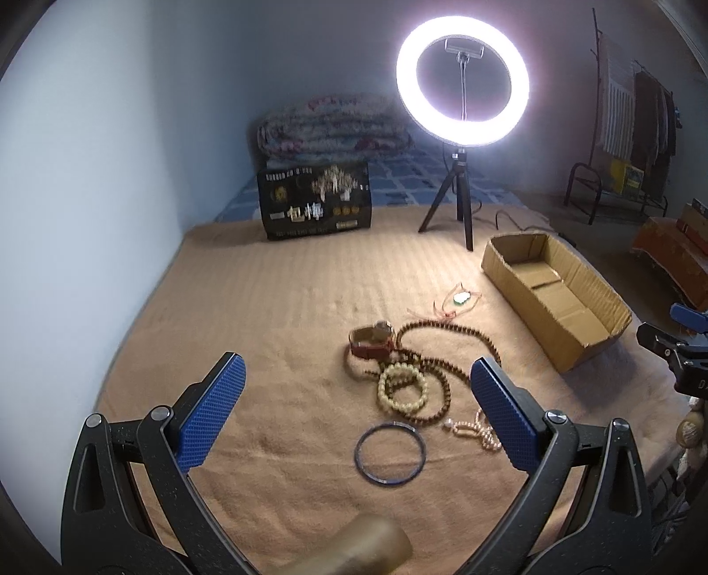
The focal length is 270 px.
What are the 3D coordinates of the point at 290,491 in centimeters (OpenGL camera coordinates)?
(-6.3, -20.6, -20.0)

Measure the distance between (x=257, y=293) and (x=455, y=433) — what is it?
359 millimetres

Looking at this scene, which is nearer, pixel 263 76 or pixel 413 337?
pixel 413 337

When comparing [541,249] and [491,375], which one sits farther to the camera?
[541,249]

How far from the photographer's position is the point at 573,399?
0.238m

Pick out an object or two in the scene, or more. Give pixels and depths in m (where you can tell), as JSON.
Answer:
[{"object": "tan blanket", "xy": [275, 310], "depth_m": 0.404}, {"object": "cream bead bracelet", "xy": [404, 388]}, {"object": "blue bangle", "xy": [390, 454]}, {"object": "brown leather watch", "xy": [371, 343]}, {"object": "folded quilt", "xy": [332, 126], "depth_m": 1.070}, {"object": "tripod", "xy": [461, 171], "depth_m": 0.486}]

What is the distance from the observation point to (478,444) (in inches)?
8.86

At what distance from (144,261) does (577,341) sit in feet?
2.382

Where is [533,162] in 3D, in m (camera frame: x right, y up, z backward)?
(1.362, 0.883, -1.609)

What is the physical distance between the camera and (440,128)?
1.435 ft

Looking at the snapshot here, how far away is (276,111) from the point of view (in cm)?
101.0

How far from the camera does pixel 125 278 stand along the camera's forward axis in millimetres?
371

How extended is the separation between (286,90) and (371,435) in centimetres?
150.7

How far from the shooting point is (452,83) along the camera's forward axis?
380mm

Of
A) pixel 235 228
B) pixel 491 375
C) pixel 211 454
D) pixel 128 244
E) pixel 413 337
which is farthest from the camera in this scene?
pixel 235 228

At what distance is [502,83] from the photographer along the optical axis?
35.6 centimetres

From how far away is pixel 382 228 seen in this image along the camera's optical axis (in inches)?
23.49

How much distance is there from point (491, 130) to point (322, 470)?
1.953ft
